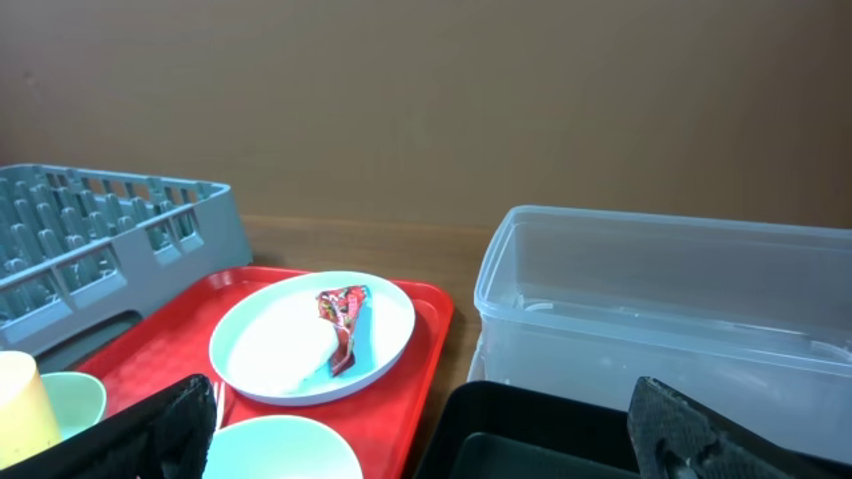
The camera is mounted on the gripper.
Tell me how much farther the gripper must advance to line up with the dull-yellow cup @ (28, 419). About 10.7 centimeters along the axis.
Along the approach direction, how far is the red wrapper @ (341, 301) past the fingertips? It's 30.6 centimeters.
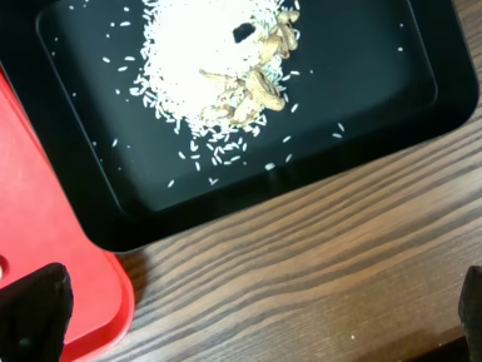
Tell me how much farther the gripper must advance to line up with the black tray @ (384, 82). About 20.1 centimeters along the axis.
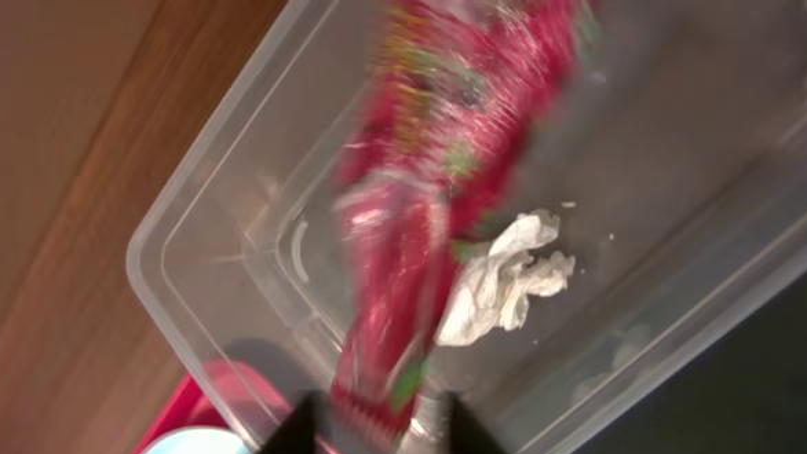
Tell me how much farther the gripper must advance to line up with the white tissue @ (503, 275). About 12.7 centimeters along the axis.
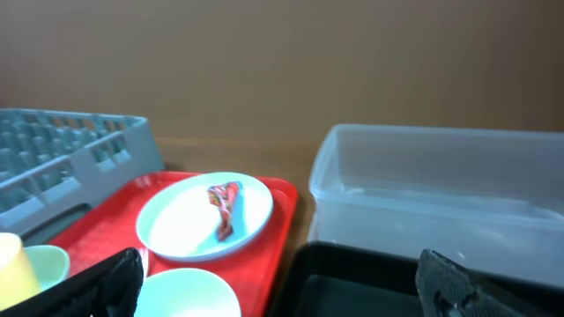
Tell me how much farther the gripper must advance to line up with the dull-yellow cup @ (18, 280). About 10.6 centimeters along the axis.
